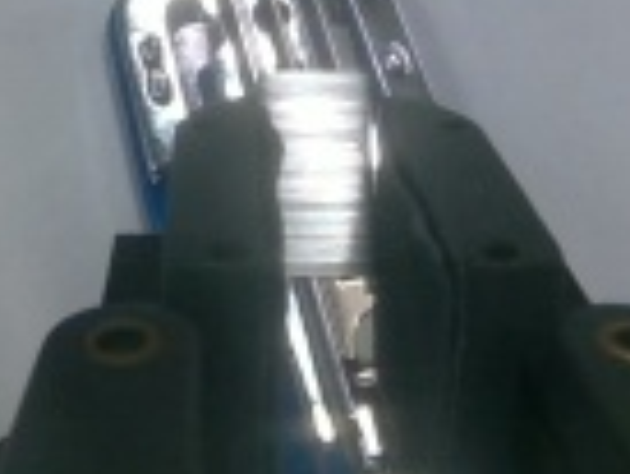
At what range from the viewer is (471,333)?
7.5cm

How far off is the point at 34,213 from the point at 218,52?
46mm

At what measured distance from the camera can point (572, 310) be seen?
74 millimetres

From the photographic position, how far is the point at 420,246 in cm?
8.3

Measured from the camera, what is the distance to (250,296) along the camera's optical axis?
0.075 m

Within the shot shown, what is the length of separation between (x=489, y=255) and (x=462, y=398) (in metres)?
0.011

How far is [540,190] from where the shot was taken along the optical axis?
19.4cm

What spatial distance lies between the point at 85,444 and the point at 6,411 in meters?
0.120

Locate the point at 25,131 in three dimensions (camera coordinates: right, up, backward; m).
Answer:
(-0.057, 0.021, -0.191)

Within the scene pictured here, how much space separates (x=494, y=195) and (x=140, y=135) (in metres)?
0.109

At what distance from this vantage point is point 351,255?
9.6 cm

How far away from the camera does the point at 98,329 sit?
6.9 centimetres

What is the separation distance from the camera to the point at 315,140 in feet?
0.326

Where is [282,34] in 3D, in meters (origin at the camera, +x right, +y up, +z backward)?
(-0.006, 0.035, -0.170)

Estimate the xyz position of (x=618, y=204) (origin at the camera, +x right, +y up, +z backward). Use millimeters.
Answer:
(56, 7, -194)

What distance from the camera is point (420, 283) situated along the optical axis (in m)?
0.083

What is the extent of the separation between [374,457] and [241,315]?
67 millimetres
